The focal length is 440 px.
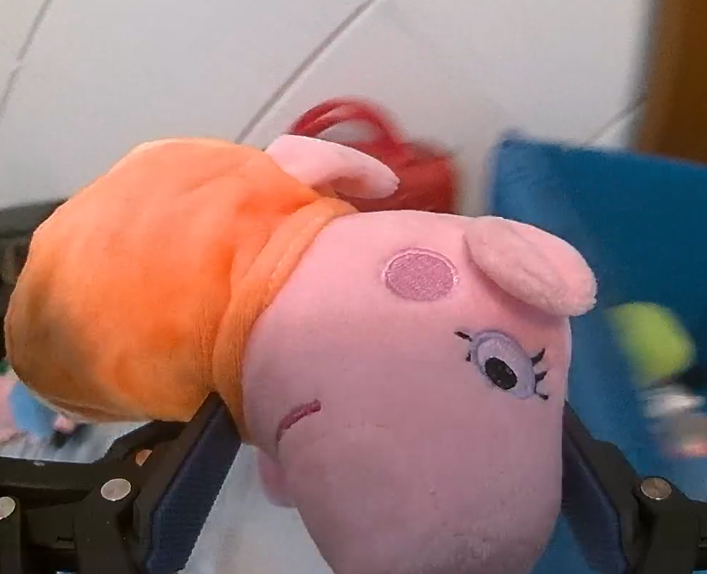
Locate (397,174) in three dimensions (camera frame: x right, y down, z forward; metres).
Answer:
(0.053, -0.136, 0.526)

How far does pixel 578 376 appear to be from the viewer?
194mm

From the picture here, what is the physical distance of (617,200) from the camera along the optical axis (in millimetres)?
445

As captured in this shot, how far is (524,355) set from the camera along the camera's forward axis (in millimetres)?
88

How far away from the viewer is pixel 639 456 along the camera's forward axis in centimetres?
14.2

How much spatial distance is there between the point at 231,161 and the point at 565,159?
42.1 centimetres

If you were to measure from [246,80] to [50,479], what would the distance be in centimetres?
61.6

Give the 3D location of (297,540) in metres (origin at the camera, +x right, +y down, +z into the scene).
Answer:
(-0.061, 0.258, 0.398)

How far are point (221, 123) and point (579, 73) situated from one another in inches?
22.35

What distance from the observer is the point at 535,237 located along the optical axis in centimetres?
9.2

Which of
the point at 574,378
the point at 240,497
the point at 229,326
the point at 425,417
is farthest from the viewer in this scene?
the point at 240,497

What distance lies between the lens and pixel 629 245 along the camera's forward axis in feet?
1.550

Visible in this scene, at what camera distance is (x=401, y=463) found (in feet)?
0.256

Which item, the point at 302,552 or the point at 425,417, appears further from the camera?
the point at 302,552

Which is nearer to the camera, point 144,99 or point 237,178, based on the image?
point 237,178

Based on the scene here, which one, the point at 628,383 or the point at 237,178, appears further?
the point at 628,383

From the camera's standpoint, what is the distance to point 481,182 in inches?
27.67

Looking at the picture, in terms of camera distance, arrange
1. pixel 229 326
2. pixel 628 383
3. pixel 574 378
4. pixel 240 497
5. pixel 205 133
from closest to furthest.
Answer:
1. pixel 229 326
2. pixel 628 383
3. pixel 574 378
4. pixel 240 497
5. pixel 205 133

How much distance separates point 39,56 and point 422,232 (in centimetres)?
76.7

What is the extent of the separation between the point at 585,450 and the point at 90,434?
598 millimetres

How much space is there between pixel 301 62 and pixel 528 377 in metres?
0.606

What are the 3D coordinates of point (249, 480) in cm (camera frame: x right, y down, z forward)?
(-11.9, 21.6, 45.6)

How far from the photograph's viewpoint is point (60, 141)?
611 mm
